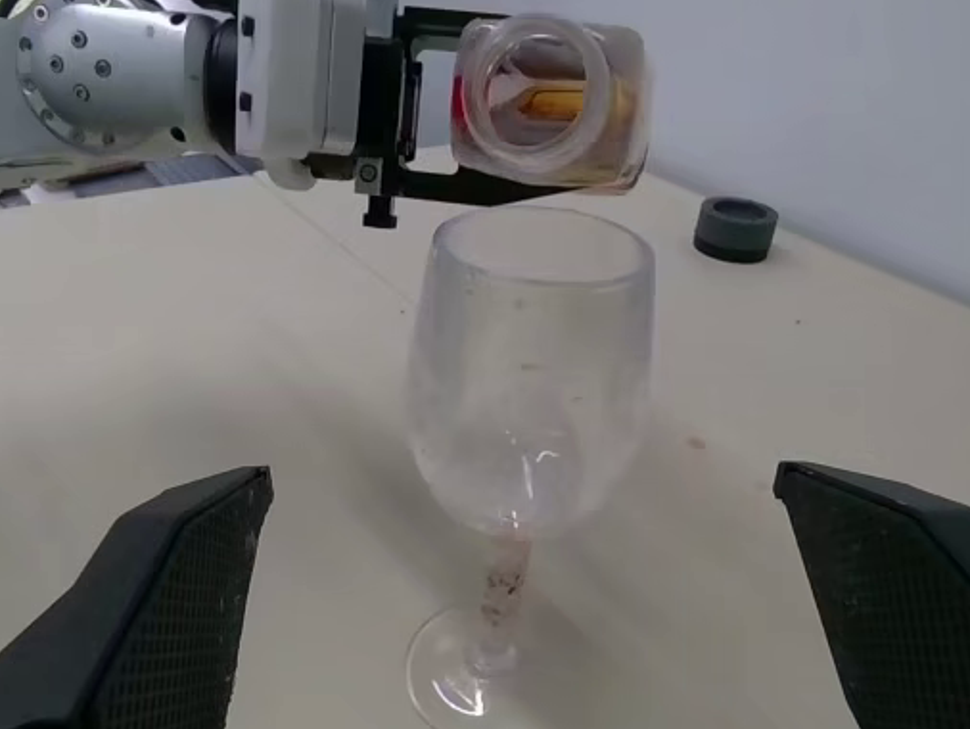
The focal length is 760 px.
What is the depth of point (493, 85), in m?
0.21
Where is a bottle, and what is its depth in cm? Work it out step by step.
Position in the image: (551, 93)
Opposite edges: (452, 90), (649, 111)
Size in pixels = √((649 − 452)² + (111 − 90)²) = 198 px
Physical size ≈ 5.7 cm
Distance from the camera = focal length × physical size / size in pixels = 760 × 5.7 / 198 = 21.9 cm
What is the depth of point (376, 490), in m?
0.38
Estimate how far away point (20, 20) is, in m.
0.26
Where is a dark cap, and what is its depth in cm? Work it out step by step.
Position in the image: (735, 231)
Opposite edges: (697, 220), (772, 239)
Size in pixels = √((772 − 697)² + (239 − 220)²) = 77 px
Physical size ≈ 6.3 cm
Distance from the camera = focal length × physical size / size in pixels = 760 × 6.3 / 77 = 62.2 cm
